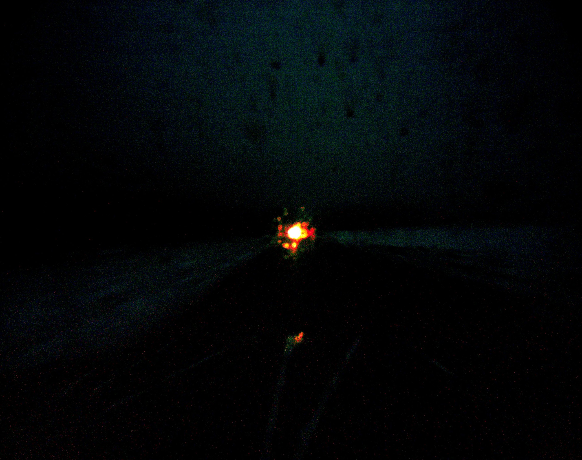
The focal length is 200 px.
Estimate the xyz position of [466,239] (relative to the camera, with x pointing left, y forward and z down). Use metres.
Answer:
(-16.54, 19.37, 0.67)

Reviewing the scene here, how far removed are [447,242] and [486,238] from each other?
14.9 ft

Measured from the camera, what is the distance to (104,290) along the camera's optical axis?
9.14 meters

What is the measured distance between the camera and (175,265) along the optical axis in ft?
53.2

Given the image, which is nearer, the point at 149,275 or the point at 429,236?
the point at 149,275

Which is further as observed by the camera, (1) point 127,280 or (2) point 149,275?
(2) point 149,275

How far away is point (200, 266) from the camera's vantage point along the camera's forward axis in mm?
14673

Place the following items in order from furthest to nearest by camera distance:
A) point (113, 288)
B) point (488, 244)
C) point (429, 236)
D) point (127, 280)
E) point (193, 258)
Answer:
1. point (429, 236)
2. point (193, 258)
3. point (488, 244)
4. point (127, 280)
5. point (113, 288)

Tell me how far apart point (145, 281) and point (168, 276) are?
4.09 feet

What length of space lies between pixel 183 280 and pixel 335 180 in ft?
31.7

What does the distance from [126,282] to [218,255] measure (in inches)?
383

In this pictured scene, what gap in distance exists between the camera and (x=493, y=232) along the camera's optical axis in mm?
25711

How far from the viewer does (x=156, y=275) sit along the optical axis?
12283 mm

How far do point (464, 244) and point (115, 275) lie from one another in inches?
933

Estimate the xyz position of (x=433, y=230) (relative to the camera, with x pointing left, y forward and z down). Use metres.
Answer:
(-27.89, 40.23, -0.36)

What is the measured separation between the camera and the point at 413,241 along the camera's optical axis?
19482mm

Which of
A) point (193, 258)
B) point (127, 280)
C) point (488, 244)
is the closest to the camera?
point (127, 280)

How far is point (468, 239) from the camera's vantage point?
1917 cm

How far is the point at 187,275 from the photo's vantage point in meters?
10.7

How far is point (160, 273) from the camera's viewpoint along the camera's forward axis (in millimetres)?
13136

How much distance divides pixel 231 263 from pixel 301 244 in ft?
42.8

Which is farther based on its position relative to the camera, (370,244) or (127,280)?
(370,244)

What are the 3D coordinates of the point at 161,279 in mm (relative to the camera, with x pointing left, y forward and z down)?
(6803, 10652, 2448)
